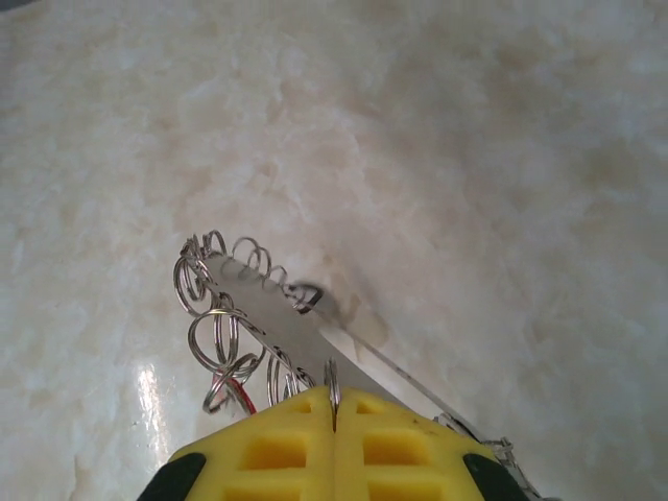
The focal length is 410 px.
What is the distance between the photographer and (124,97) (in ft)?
1.27

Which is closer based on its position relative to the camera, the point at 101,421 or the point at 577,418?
the point at 577,418

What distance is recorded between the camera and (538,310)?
0.26m

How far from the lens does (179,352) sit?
27.0 cm

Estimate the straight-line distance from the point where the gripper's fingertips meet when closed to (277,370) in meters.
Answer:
0.17

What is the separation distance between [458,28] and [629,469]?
369 mm

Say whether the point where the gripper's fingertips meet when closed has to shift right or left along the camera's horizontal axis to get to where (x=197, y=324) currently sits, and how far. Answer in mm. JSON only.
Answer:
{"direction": "left", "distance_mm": 90}

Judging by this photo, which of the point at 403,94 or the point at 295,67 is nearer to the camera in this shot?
the point at 403,94

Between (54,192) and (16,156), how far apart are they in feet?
0.22

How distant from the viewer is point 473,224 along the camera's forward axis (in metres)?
0.29

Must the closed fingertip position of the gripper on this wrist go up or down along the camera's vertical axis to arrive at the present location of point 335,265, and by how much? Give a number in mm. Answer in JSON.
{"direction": "up", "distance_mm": 28}

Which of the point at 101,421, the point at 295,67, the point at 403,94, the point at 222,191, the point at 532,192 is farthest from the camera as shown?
the point at 295,67

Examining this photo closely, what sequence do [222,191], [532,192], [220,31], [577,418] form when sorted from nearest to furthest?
1. [577,418]
2. [532,192]
3. [222,191]
4. [220,31]

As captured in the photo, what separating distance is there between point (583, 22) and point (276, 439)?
17.85 inches

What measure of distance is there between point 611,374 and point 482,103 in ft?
0.73

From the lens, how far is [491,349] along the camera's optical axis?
25.1 centimetres

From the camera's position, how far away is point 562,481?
21.7 cm

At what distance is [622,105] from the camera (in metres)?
0.32

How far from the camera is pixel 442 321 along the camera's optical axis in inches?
10.30

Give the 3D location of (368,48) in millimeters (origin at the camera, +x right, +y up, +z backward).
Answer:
(33, 194, -383)

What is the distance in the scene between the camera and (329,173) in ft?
1.06

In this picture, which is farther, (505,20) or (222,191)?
(505,20)

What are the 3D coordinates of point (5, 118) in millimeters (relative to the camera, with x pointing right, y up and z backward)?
(-316, 131, -390)

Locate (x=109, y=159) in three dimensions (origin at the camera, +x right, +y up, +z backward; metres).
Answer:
(-0.195, 0.083, -0.353)

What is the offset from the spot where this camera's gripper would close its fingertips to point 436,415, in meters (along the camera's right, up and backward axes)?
(0.059, -0.058, -0.144)

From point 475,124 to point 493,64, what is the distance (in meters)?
0.07

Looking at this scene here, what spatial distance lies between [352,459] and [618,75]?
404 mm
